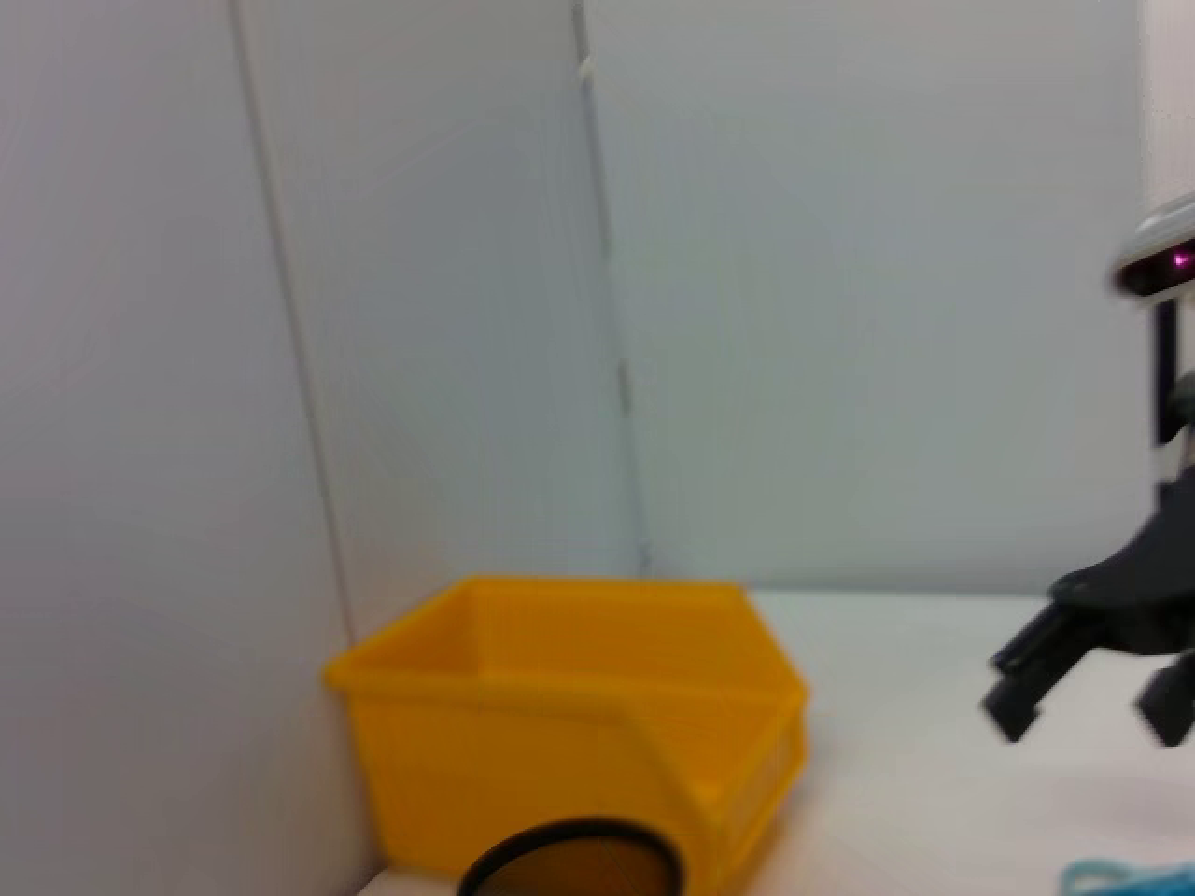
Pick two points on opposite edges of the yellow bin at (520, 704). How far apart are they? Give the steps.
True size: about 23.8 cm
Edges: (353, 727), (803, 743)
Size in pixels = sqrt((803 - 353)^2 + (743 - 727)^2) = 450 px
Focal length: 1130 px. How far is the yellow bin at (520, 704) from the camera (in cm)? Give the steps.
Depth = focal length * true size / size in pixels = 1130 * 23.8 / 450 = 59.8 cm
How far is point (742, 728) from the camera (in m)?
0.631
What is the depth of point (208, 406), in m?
0.532
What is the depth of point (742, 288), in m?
0.917
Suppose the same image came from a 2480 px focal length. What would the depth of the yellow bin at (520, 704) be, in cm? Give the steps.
Depth = focal length * true size / size in pixels = 2480 * 23.8 / 450 = 131.2 cm
